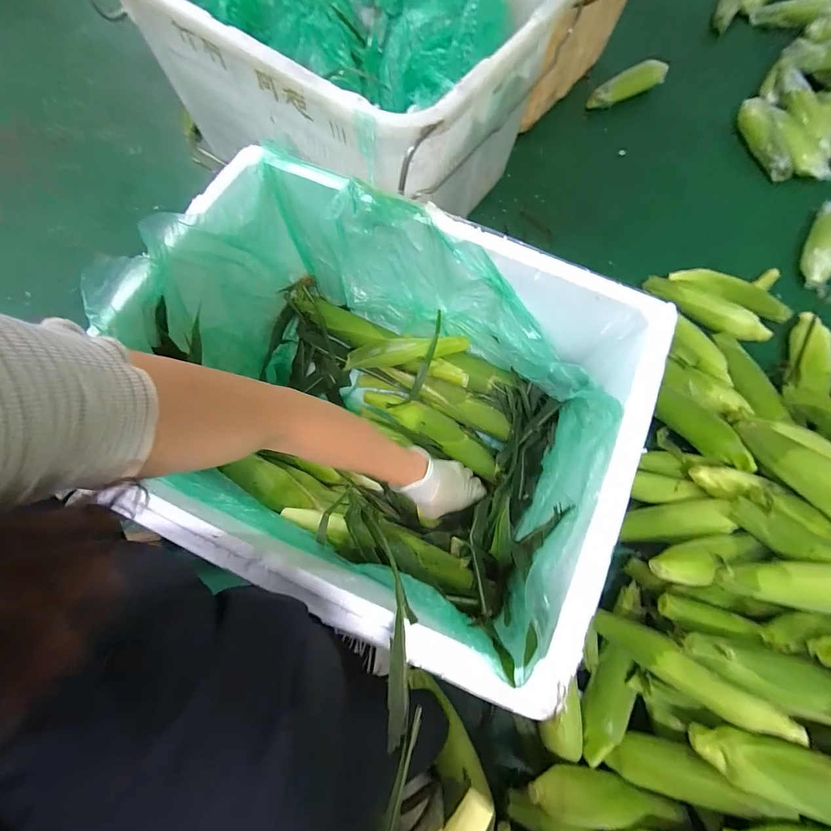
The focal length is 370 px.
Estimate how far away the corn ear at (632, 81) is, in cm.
95.0
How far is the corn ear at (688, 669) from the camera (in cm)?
49.2
